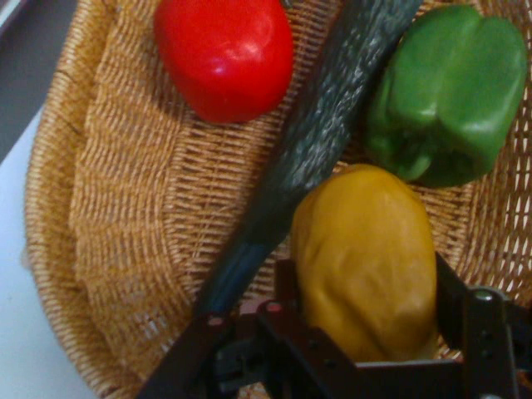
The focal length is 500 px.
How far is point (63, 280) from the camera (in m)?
0.247
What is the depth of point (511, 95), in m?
0.227
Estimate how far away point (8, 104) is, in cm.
30.7
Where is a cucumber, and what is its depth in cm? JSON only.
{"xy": [324, 134], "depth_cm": 25.2}
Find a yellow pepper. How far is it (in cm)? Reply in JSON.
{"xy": [366, 258], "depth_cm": 15.9}
